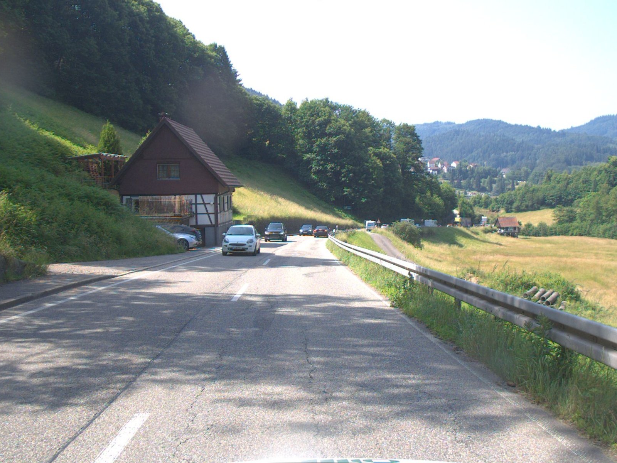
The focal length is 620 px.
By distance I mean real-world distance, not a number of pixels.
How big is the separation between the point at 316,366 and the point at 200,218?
123 ft

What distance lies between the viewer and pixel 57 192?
2768cm

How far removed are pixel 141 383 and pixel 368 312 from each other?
595cm

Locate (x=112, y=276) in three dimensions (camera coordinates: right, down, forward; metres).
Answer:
(-5.51, 1.20, 17.64)

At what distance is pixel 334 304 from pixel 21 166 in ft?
74.1

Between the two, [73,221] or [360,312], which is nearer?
[360,312]

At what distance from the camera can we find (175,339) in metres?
8.54

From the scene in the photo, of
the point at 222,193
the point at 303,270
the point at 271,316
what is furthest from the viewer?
the point at 222,193

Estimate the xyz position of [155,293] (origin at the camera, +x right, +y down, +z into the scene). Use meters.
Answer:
(-3.46, 1.34, 14.18)

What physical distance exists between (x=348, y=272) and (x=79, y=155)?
107 feet

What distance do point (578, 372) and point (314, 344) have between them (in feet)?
11.5

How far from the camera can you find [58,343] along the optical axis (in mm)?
8226

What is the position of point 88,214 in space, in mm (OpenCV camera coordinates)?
(-9113, -683, 25966)

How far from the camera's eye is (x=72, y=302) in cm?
1237

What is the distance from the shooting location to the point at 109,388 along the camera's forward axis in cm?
604

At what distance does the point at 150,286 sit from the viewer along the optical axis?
51.3 feet

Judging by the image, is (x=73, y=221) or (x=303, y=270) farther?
(x=73, y=221)

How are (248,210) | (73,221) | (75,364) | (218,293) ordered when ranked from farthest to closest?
(248,210), (73,221), (218,293), (75,364)

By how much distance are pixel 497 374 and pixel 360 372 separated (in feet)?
4.89

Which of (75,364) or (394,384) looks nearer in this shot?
(394,384)

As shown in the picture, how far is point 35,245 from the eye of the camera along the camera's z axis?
21.9 m

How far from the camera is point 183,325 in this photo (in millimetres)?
9710

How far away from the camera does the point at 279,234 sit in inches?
2242
